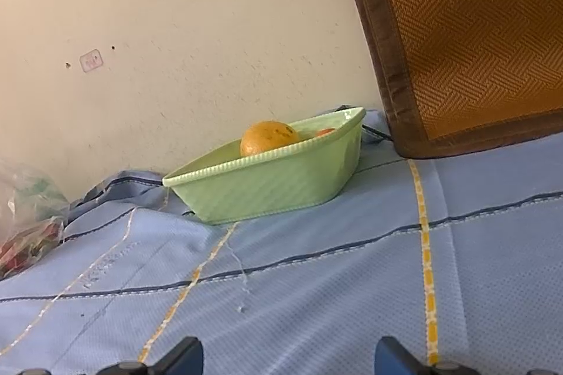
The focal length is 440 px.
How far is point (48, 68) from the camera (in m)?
0.525
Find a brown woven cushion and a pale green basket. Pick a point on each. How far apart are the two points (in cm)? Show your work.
Brown woven cushion: pixel (504, 29), depth ≈ 40.7 cm
Pale green basket: pixel (224, 187), depth ≈ 36.4 cm
Difference in the image plane ≈ 35.6 cm
Depth difference = 40.7 − 36.4 = 4.3 cm
Distance = √(difference in the image plane² + depth difference²) = √(35.6² + 4.3²) = 35.9 cm
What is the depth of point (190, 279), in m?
0.304
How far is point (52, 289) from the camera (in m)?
0.391
